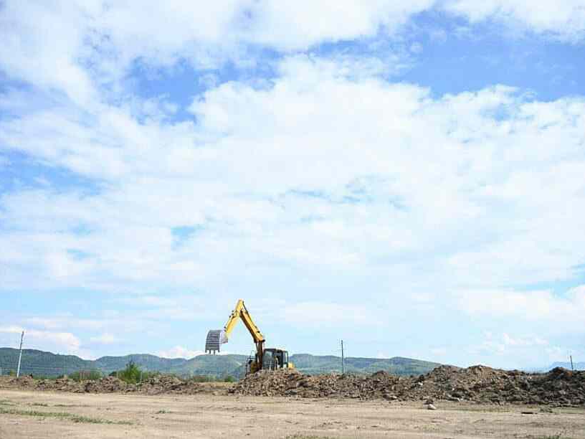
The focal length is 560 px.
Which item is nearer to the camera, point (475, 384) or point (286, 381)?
point (475, 384)

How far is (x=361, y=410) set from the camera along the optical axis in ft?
80.6

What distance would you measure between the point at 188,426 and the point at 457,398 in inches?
667

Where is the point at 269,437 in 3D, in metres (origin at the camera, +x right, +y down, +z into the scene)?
(-0.60, 5.77, 14.70)

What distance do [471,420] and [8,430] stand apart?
1474 cm

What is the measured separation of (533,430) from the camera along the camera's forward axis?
16.3m

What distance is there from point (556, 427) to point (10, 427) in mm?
16040

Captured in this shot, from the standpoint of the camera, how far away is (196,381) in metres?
48.4

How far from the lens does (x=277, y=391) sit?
37.9 metres

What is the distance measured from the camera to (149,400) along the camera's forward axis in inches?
1311

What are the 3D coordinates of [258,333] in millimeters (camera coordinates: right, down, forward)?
(-2938, 9789, 47811)

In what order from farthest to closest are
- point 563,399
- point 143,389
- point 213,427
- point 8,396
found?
point 143,389 → point 8,396 → point 563,399 → point 213,427

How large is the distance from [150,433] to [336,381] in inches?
934

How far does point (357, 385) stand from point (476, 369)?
7.42m

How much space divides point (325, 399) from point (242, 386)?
31.1 feet

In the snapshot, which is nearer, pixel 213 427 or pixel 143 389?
pixel 213 427

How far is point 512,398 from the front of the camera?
28.1 metres

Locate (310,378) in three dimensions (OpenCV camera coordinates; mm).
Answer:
(1218, 11208, 39306)

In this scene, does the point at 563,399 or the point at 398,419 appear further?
the point at 563,399

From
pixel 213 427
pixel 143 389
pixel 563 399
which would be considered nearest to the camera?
pixel 213 427

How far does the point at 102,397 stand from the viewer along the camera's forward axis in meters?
36.8

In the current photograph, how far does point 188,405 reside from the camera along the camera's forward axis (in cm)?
2892

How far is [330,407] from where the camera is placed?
2660 cm
